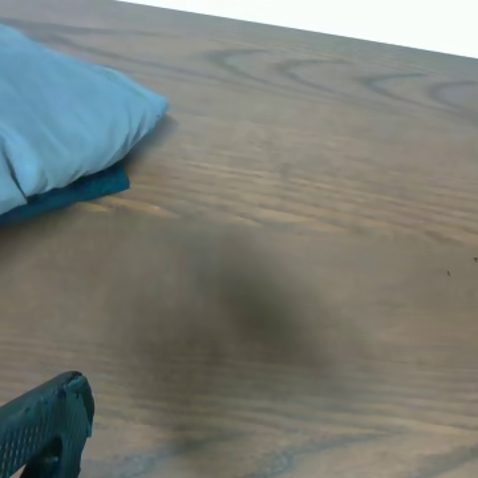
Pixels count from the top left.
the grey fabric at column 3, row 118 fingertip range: 0.305 metres
